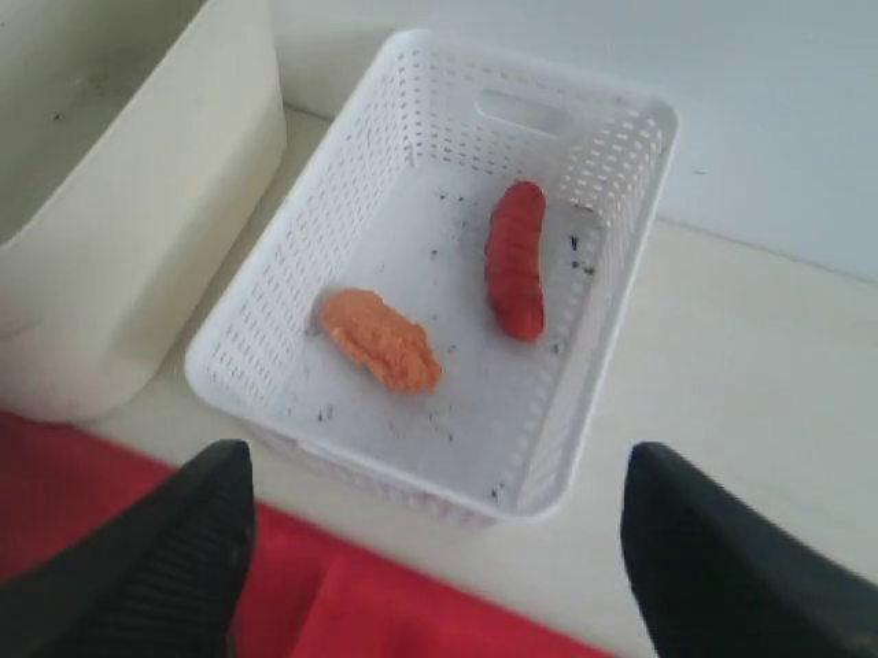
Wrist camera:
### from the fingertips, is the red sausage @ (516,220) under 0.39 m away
Yes

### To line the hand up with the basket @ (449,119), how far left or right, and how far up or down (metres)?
0.009 m right, 0.038 m up

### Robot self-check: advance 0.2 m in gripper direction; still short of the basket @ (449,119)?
Yes

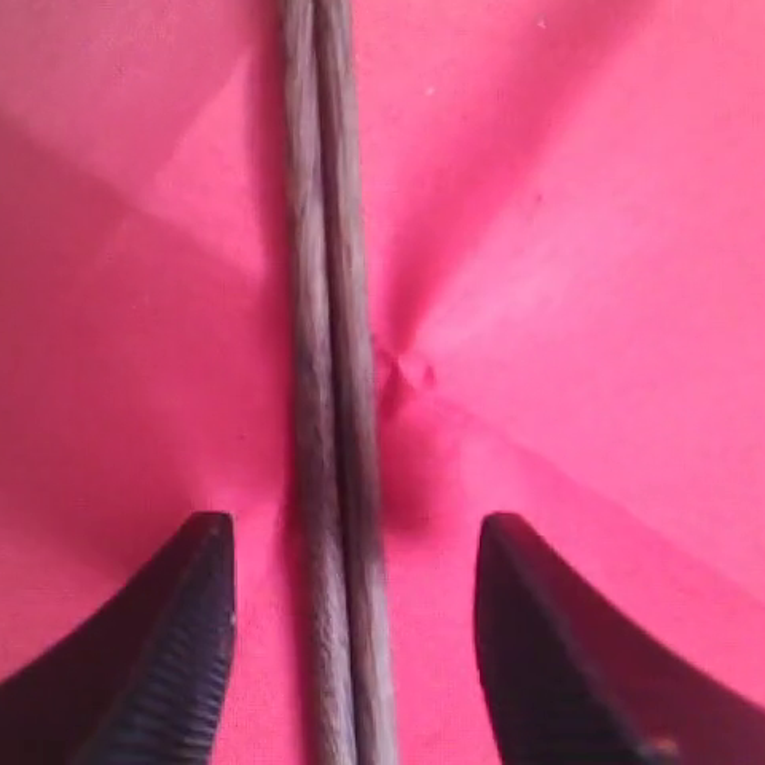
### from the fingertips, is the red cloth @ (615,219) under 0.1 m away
Yes

